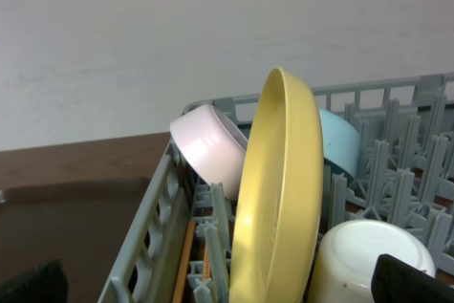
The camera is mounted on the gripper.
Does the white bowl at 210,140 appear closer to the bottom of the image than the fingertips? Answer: No
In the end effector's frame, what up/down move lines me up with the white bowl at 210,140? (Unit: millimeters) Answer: down 31
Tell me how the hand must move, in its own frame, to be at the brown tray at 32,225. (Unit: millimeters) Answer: left 249 / down 171 / forward 278
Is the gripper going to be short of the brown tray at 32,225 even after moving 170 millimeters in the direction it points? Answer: Yes
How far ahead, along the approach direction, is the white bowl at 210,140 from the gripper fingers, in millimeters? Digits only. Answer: 225
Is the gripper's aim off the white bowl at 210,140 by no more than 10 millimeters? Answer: No
